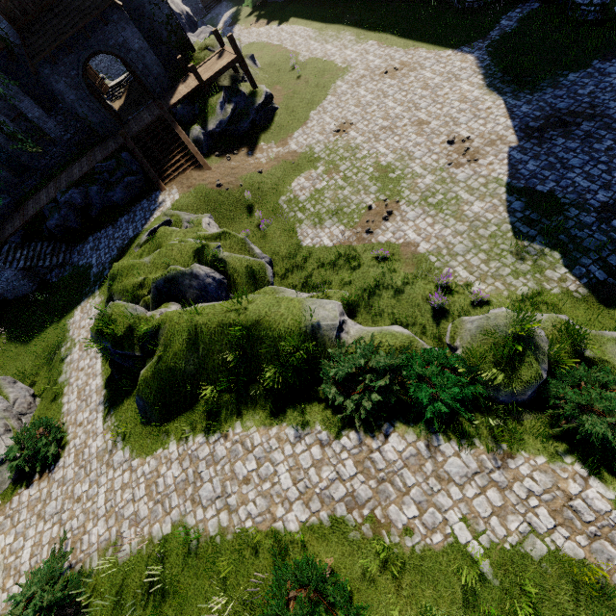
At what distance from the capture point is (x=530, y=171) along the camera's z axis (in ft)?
40.7

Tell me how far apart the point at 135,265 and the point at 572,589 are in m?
17.4

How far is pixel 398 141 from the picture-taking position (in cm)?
1614

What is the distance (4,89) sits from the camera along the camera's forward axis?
19.5 metres

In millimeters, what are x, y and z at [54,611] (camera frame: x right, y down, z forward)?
(-5947, 7121, 7223)

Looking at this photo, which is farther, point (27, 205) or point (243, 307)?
point (27, 205)

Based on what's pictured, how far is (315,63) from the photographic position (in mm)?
24047

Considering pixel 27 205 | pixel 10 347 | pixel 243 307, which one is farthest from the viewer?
pixel 27 205

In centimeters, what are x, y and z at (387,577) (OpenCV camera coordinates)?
(163, 553, 634)

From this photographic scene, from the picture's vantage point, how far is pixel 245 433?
8578 mm

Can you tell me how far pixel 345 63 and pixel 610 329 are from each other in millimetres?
23472

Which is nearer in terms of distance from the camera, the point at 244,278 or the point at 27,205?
the point at 244,278

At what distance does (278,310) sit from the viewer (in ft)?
31.3

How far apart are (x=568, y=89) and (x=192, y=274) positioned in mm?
18810

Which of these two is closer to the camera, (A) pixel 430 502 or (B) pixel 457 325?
(A) pixel 430 502

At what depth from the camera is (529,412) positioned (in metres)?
7.18

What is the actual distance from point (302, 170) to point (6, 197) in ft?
67.2

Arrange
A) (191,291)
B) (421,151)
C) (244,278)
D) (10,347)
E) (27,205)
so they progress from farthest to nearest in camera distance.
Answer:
(27,205), (10,347), (421,151), (244,278), (191,291)

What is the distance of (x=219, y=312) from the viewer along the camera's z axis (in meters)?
9.84

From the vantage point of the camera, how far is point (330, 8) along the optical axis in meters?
28.5

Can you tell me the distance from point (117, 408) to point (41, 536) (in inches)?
159

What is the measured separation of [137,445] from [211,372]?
351 centimetres

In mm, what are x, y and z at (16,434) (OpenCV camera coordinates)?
(-10517, 4572, 11125)
